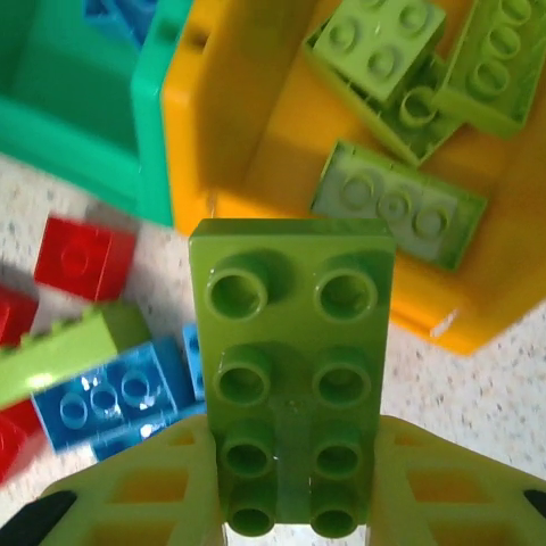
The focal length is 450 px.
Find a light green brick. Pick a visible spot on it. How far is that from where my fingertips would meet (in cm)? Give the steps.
Where the fingertips would meet: at (297, 442), depth ≈ 9.3 cm
Light green brick: at (431, 215), depth ≈ 17.4 cm
Forward = object depth − fingertip depth = 17.4 − 9.3 = 8.1 cm
Right of the fingertips ≈ 5.4 cm
Down from the fingertips ≈ -5.9 cm
Total distance = √(forward² + right² + down²) = √(8.1² + 5.4² + (-5.9)²) = 11.4 cm
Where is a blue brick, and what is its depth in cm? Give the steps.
Pixel: (143, 387)
Edge pixels: (43, 426), (185, 371)
Size in pixels = √((185 − 43)² + (426 − 371)²) = 152 px
Real size ≈ 6.8 cm
Depth = focal length × real size ÷ size in pixels = 450 × 6.8 ÷ 152 = 20.1 cm
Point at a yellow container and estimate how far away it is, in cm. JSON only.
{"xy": [257, 124], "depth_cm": 17.9}
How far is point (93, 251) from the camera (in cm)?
19.0
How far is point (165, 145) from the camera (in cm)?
13.6
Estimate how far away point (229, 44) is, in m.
0.13
